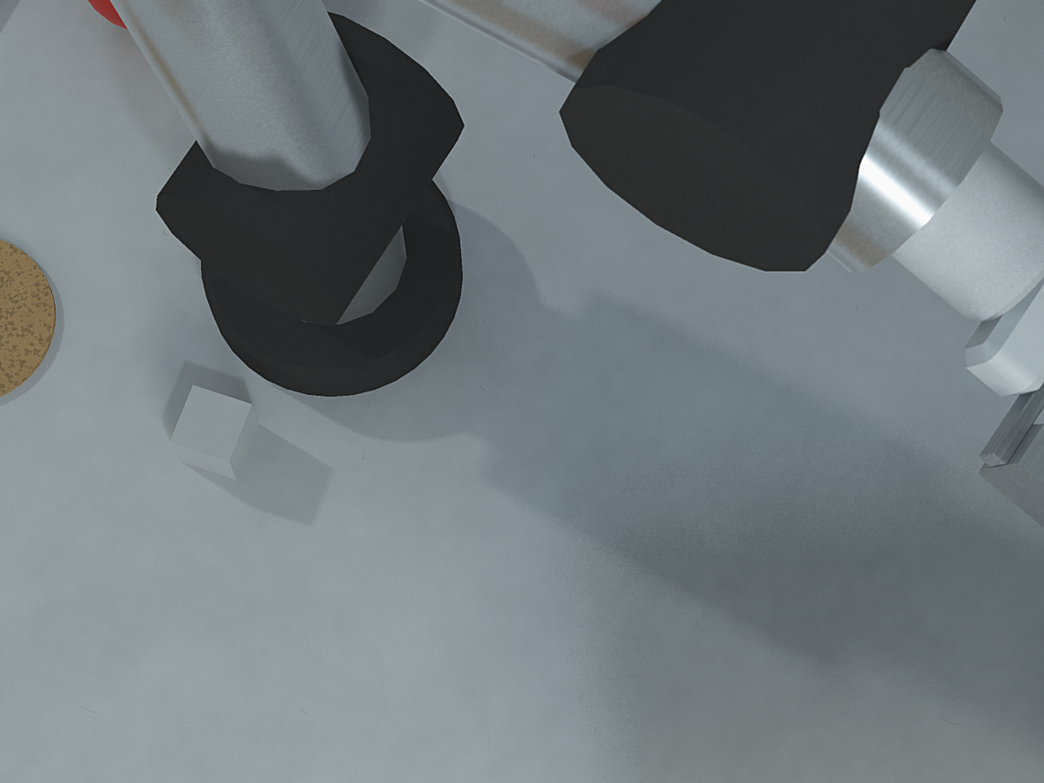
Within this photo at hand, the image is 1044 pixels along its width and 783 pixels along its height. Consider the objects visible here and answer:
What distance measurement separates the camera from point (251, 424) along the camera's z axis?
4.032 ft

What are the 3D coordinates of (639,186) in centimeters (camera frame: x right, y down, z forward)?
(4.0, -7.0, 83.8)

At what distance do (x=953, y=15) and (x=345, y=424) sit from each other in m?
0.509

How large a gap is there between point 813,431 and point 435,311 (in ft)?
0.661

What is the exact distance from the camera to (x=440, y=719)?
1.195 metres

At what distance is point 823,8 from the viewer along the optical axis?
30.61 inches

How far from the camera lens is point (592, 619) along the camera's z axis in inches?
47.64

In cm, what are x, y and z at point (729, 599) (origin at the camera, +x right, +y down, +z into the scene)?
(10.3, 10.3, 121.3)

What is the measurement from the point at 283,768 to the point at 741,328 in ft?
1.060

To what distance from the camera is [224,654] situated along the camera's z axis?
1.206 meters

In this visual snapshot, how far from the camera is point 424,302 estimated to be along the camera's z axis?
1.228m

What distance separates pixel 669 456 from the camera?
1237mm

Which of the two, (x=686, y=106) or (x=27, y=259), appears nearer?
(x=686, y=106)

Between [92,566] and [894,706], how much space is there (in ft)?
1.323

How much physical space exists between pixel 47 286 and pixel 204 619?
197mm

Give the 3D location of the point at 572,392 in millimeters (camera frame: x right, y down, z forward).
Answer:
(26, 1, 1249)

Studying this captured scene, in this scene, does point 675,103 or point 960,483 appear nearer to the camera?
point 675,103

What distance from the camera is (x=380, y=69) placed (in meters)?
1.102

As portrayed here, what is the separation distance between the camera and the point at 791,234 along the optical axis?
803mm

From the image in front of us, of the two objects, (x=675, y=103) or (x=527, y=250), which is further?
(x=527, y=250)

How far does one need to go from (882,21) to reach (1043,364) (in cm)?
13.2
